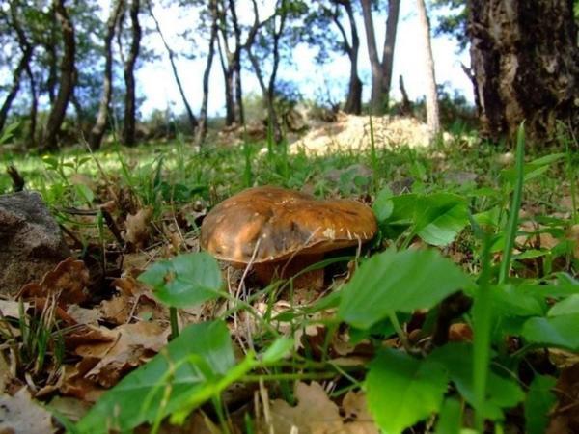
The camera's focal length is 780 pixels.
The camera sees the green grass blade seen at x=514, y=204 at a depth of 374 mm.
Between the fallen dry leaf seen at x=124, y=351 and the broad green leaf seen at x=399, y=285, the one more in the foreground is the broad green leaf.
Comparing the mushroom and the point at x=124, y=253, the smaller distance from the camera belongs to the mushroom.
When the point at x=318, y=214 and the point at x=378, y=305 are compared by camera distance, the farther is the point at x=318, y=214.
